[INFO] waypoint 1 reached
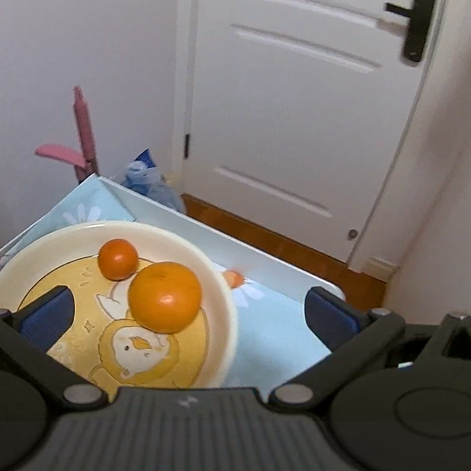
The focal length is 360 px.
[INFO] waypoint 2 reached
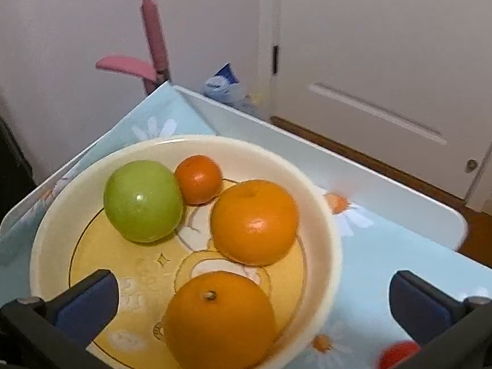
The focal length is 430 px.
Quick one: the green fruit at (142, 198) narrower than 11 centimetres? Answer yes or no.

Yes

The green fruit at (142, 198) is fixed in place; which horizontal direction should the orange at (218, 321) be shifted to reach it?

Left

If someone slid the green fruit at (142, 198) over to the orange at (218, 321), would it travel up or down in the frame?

Down

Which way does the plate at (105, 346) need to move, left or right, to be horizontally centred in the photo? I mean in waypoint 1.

Right

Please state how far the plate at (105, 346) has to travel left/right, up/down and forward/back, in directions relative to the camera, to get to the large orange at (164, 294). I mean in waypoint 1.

4.9 centimetres to the right, 4.8 centimetres up, 0.8 centimetres back

